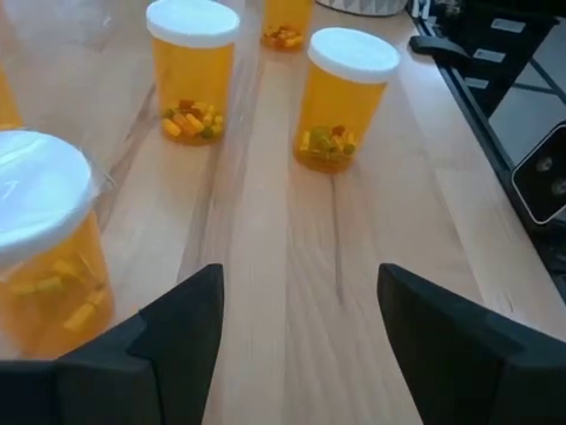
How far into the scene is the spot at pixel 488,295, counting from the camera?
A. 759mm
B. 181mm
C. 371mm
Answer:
B. 181mm
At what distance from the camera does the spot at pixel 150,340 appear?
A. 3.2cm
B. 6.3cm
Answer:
B. 6.3cm
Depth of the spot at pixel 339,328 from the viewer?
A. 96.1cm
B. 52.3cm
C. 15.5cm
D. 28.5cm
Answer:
C. 15.5cm
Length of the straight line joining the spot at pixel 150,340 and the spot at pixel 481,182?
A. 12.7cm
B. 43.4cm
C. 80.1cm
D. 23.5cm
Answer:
D. 23.5cm
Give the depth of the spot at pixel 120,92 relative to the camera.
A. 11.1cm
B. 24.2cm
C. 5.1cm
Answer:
B. 24.2cm
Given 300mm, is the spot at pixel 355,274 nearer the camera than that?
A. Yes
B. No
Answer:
A. Yes
